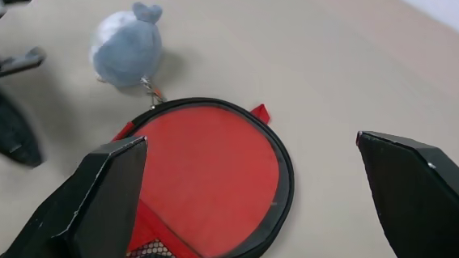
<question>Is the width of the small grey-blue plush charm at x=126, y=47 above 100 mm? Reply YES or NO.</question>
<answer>NO</answer>
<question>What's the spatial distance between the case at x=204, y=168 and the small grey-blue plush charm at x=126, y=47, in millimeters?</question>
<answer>136 mm</answer>
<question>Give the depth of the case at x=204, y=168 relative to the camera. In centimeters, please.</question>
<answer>29.4 cm</answer>
